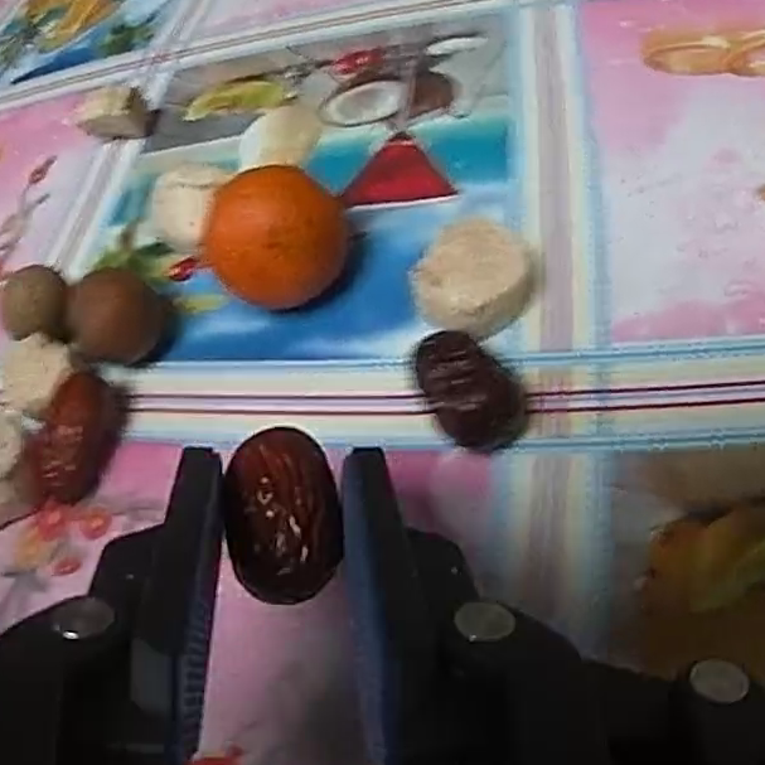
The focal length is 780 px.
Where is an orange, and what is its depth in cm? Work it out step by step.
Pixel: (274, 243)
Endpoints: (208, 217), (347, 255)
Apparent size = √((347 - 208)² + (255 - 217)²) = 144 px
True size ≈ 3.2 cm
Distance from the camera = focal length · true size / apparent size = 780 · 3.2 / 144 = 17.3 cm
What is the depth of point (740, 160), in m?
0.16
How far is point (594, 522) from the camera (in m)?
0.13
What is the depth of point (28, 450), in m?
0.17
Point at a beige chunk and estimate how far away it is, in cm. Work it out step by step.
Pixel: (470, 284)
Endpoints: (430, 247), (516, 314)
Apparent size = √((516 - 430)² + (314 - 247)²) = 109 px
True size ≈ 2.3 cm
Distance from the camera = focal length · true size / apparent size = 780 · 2.3 / 109 = 16.5 cm
